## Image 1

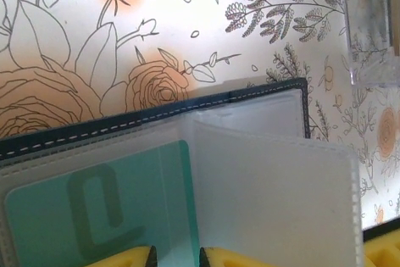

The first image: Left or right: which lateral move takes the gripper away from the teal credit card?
right
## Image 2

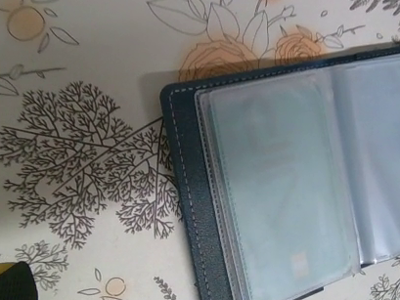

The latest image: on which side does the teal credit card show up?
right
